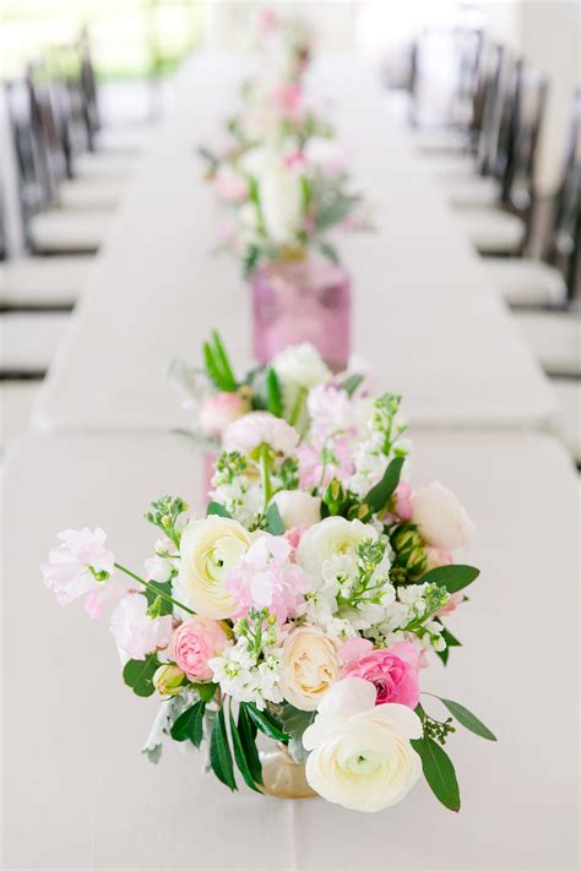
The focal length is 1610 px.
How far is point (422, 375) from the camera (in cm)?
183.4
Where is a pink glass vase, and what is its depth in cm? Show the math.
Pixel: (302, 309)
Edges: (253, 275), (348, 341)
Apparent size = √((348 − 253)² + (341 − 275)²) = 116 px
Real size ≈ 12.6 cm
Distance = focal length × real size ÷ apparent size = 1610 × 12.6 ÷ 116 = 174.9 cm
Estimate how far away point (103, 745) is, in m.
1.212
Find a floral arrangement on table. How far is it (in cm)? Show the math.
Pixel: (296, 595)
Edges: (215, 338), (332, 801)
Apparent size = √((332 − 215)² + (801 − 338)²) = 478 px
Real size ≈ 30.7 cm
Distance = focal length × real size ÷ apparent size = 1610 × 30.7 ÷ 478 = 103.4 cm
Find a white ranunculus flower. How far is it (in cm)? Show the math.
Pixel: (362, 747)
Edges: (345, 678), (378, 810)
Apparent size = √((378 − 345)² + (810 − 678)²) = 136 px
Real size ≈ 8.3 cm
Distance = focal length × real size ÷ apparent size = 1610 × 8.3 ÷ 136 = 98.3 cm
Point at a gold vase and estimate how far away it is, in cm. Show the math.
Pixel: (283, 774)
Edges: (265, 750), (302, 798)
Apparent size = √((302 − 265)² + (798 − 750)²) = 61 px
Real size ≈ 4.3 cm
Distance = focal length × real size ÷ apparent size = 1610 × 4.3 ÷ 61 = 113.5 cm
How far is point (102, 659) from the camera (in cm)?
130.0
